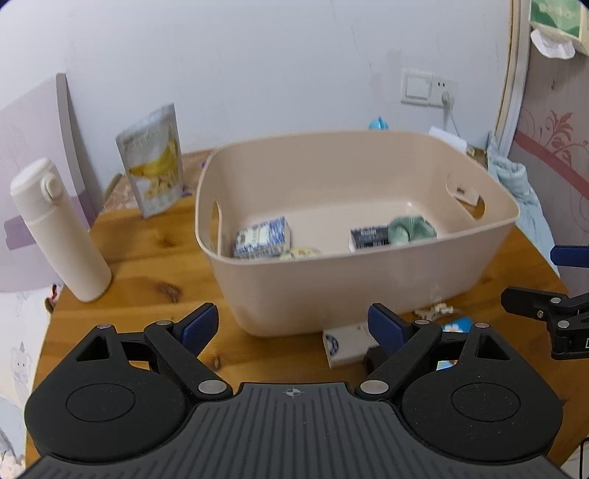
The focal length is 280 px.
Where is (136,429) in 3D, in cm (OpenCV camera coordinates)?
(-3.3, 4.0, 4.1)

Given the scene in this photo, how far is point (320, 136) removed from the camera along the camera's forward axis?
31.6cm

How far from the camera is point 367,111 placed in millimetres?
588

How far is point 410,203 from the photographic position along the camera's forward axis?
38.4 cm

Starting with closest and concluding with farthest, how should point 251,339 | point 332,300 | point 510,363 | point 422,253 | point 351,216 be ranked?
point 510,363 < point 422,253 < point 332,300 < point 251,339 < point 351,216

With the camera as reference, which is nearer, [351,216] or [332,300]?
[332,300]

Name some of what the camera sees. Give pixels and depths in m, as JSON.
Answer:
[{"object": "beige plastic bin", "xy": [368, 284], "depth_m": 0.189}, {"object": "blue-and-white box", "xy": [263, 238], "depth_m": 0.300}, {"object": "banana chip pouch", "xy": [152, 158], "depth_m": 0.358}, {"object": "white box", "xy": [346, 343], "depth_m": 0.225}, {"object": "dark box", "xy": [368, 238], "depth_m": 0.307}, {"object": "white bottle", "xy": [59, 236], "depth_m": 0.210}]

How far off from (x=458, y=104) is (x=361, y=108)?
12.04 inches

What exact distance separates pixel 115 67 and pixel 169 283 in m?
0.49

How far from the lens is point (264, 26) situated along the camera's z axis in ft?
1.40

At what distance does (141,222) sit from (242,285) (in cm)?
30.4

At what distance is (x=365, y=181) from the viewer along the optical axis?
1.198 ft

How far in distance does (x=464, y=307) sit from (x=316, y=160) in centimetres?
25.0

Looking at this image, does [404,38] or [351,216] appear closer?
[351,216]

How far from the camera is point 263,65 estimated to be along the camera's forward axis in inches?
19.00

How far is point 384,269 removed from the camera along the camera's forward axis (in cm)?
17.9

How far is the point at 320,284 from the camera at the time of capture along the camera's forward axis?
0.594 ft

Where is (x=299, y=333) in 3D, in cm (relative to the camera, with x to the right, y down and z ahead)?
(0.5, 8.2, 23.6)
